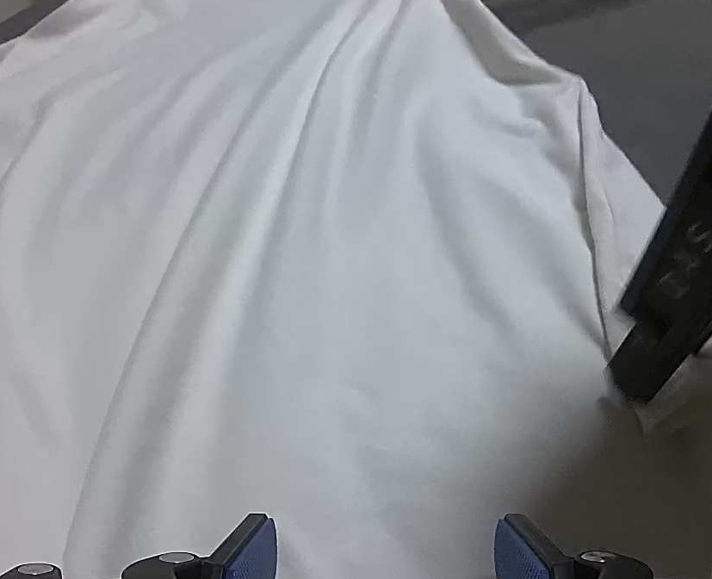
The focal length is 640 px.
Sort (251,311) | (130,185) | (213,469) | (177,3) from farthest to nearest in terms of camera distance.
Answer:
(177,3) > (130,185) > (251,311) > (213,469)

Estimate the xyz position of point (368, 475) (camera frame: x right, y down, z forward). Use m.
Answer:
(0.004, 0.056, 0.190)

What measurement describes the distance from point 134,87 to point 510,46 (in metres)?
0.230

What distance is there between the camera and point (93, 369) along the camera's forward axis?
23.2cm

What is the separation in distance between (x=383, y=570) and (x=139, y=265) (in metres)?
0.168

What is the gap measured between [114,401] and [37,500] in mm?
46

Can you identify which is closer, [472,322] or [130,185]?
[472,322]

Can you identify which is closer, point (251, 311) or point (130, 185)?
point (251, 311)

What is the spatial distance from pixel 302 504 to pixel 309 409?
1.35 inches

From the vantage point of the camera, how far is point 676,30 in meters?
0.382

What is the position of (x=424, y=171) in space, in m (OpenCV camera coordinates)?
(0.031, -0.054, 0.286)

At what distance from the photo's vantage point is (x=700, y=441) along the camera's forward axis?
17.9cm

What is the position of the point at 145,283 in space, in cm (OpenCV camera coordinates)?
(-8.8, -0.4, 25.9)

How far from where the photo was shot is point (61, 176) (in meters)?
0.324

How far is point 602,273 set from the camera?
0.752 ft

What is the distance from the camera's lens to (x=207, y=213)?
0.283 meters

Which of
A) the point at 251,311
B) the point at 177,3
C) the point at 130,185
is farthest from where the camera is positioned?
the point at 177,3

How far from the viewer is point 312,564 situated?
0.172 metres

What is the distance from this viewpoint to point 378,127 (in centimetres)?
31.4

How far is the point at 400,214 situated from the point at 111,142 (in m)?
0.180

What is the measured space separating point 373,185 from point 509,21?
0.644 feet

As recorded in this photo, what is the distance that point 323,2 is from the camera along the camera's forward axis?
0.428 meters

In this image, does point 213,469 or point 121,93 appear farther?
point 121,93
